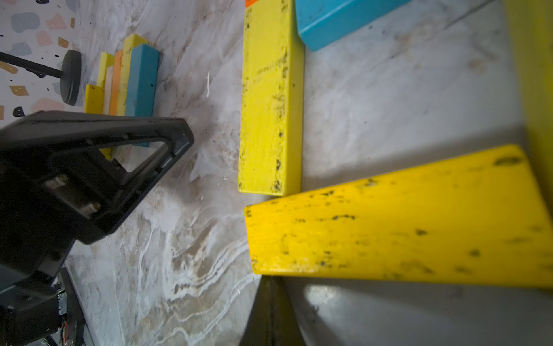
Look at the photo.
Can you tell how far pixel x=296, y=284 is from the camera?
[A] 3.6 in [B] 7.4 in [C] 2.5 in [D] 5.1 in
[A]
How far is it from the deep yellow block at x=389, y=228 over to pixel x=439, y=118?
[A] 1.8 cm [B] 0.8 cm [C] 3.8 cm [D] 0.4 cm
[C]
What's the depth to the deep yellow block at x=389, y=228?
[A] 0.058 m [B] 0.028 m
[A]
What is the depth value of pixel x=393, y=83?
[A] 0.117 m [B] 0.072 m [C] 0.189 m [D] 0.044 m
[B]
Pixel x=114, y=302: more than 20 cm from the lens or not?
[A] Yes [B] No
[A]
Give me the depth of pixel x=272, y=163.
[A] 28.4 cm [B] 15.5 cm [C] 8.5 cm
[C]
